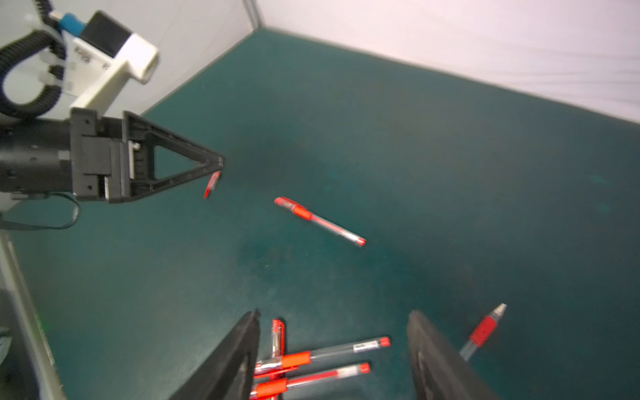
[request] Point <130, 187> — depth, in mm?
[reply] 190
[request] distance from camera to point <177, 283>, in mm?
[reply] 328
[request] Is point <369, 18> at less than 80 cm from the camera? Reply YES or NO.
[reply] YES
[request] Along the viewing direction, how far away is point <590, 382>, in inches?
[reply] 8.2
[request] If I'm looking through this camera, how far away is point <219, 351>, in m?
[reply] 0.074
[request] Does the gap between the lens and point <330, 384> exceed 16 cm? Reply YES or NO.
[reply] YES
